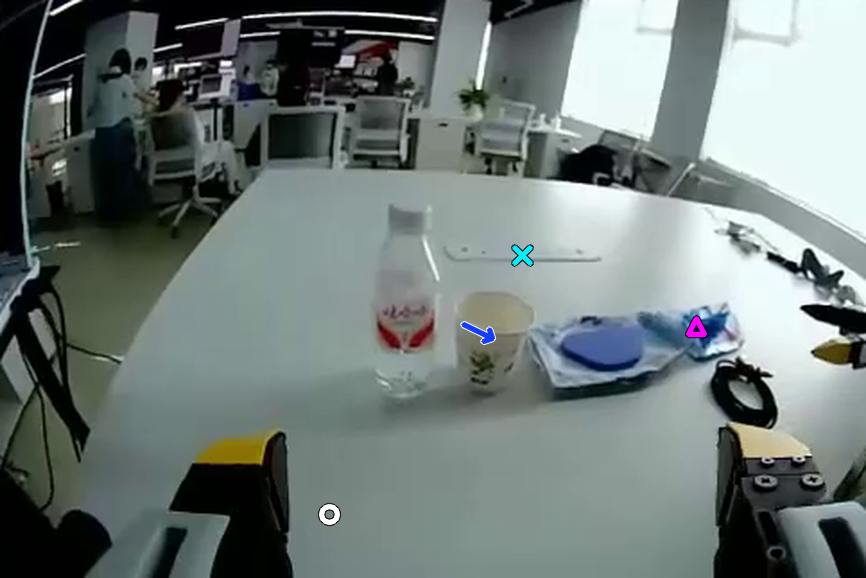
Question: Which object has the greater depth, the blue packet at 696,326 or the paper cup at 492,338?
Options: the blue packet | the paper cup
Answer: the blue packet

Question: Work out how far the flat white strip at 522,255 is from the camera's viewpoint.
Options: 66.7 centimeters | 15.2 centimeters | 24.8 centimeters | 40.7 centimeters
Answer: 66.7 centimeters

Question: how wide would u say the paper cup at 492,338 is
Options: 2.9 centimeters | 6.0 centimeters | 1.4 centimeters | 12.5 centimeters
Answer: 6.0 centimeters

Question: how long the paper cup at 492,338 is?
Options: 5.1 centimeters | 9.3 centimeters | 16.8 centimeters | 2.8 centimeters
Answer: 9.3 centimeters

